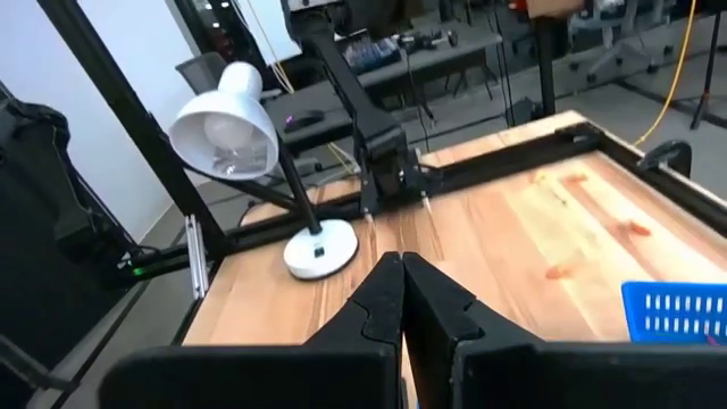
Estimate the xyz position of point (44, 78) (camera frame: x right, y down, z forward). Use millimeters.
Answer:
(-1960, -749, 2187)

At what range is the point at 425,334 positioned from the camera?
3.04 inches

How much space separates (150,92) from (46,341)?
5.848 ft

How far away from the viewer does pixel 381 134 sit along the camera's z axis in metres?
0.615

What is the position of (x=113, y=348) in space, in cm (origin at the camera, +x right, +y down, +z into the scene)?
(-142.8, 80.1, 201.5)

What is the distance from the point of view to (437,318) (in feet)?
0.222

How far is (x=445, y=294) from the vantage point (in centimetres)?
7.6

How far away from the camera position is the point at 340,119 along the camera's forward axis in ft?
3.435

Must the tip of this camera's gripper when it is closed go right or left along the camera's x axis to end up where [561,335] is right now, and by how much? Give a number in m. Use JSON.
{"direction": "right", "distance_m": 0.188}

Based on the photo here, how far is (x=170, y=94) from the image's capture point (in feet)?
9.600

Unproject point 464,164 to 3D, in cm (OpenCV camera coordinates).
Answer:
(18.1, -7.7, 71.3)

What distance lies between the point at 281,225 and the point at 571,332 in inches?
20.97

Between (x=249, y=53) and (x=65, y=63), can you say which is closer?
(x=65, y=63)

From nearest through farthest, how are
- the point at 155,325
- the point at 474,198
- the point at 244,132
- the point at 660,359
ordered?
the point at 660,359
the point at 244,132
the point at 474,198
the point at 155,325

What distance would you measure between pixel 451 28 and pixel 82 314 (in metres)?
2.473

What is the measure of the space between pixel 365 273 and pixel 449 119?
2672mm

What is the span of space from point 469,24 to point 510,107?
1705 mm

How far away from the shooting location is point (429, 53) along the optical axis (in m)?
0.989

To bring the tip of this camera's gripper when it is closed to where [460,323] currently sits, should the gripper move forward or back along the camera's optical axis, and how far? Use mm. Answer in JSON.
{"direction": "back", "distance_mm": 45}

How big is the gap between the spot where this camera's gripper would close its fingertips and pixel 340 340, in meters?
0.053

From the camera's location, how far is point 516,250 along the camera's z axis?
1.639 ft

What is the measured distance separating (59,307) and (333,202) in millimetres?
2156

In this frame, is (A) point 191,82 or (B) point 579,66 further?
(B) point 579,66

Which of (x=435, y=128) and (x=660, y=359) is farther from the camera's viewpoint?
(x=435, y=128)

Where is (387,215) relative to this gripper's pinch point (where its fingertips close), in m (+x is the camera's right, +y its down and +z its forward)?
(0.021, 0.003, 0.565)

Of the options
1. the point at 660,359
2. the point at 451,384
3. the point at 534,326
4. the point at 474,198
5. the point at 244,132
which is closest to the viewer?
the point at 660,359

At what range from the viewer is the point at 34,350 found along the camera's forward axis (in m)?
1.865
